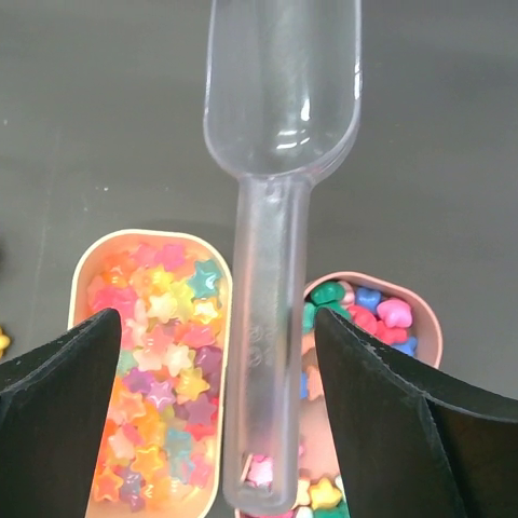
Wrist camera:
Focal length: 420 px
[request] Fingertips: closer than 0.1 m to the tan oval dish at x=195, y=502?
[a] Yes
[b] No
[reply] b
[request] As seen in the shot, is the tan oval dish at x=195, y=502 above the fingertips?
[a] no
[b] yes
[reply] a
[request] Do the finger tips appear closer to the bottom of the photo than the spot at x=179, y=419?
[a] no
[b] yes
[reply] a
